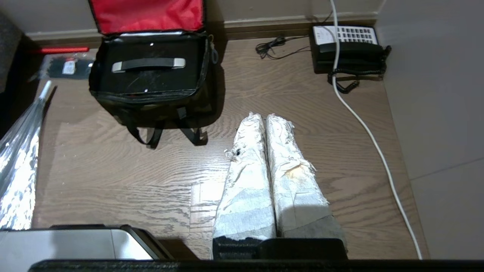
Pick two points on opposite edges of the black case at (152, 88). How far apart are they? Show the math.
Actual size ≈ 33.7 cm
Endpoints: (152, 29), (152, 147)
Apparent size = 147 − 29 = 118 px
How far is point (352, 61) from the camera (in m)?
0.73
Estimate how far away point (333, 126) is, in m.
0.72
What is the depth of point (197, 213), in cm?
65.5
